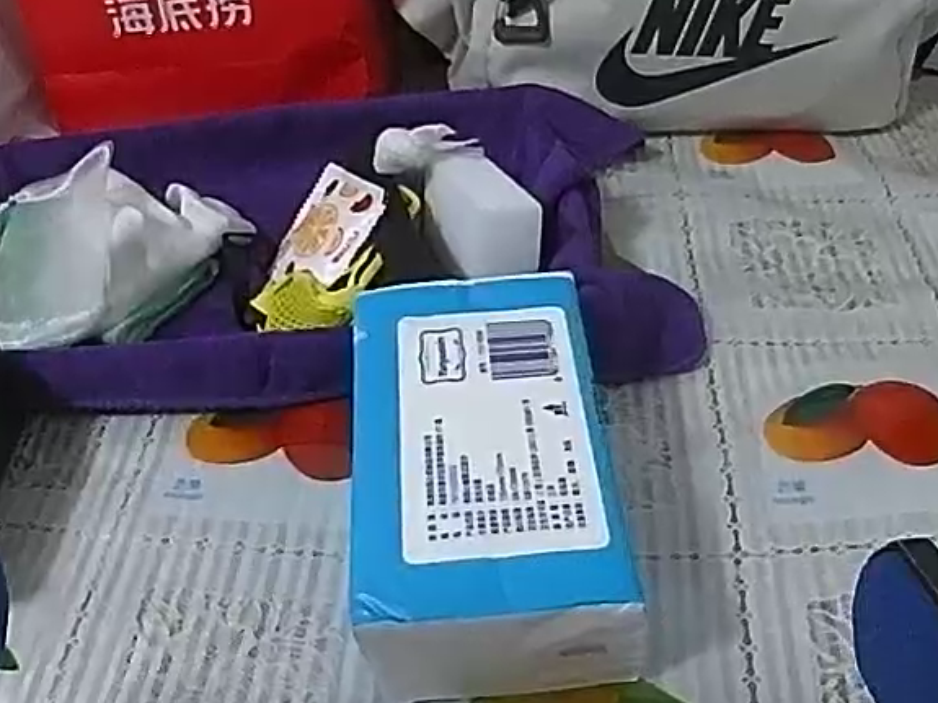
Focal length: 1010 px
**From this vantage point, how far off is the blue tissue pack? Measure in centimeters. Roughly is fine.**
around 30 cm

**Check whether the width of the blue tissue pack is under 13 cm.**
yes

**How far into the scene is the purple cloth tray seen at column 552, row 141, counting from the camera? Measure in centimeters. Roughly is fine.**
around 53 cm

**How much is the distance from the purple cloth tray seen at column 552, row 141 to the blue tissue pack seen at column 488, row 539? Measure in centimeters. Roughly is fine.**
around 28 cm

